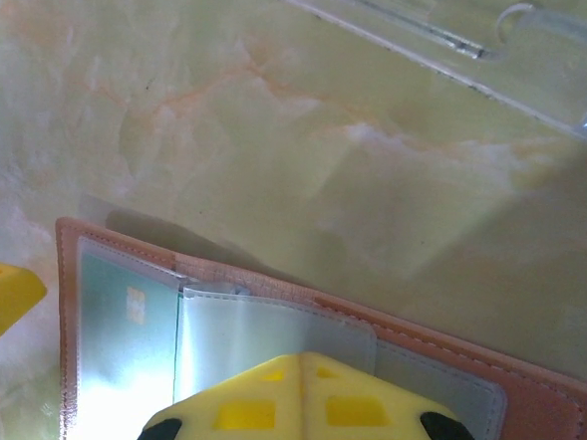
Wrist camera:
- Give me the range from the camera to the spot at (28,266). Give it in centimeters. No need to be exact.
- About 18 cm from the camera.
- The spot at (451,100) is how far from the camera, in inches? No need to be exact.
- That's 3 in.
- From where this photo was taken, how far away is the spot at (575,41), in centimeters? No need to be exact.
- 6 cm.
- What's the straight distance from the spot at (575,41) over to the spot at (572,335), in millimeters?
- About 51 mm apart.
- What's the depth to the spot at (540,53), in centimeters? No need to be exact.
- It's about 7 cm away.
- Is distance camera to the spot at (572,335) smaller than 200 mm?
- yes
